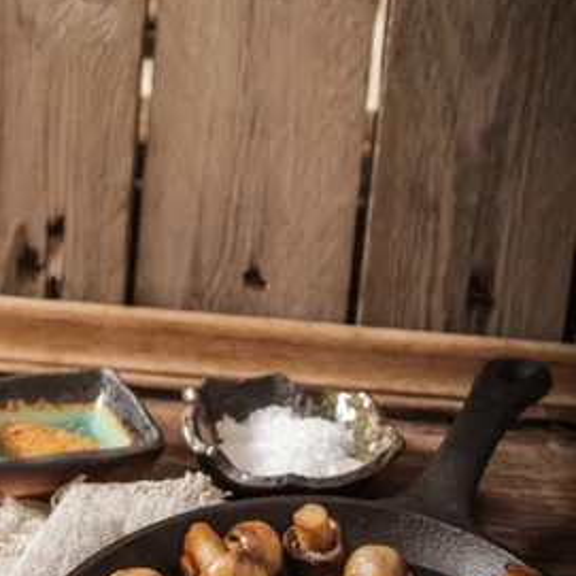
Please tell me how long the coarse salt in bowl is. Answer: About 108 mm.
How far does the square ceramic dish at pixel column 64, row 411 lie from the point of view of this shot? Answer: About 988 mm.
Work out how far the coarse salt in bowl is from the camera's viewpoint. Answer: About 962 mm.
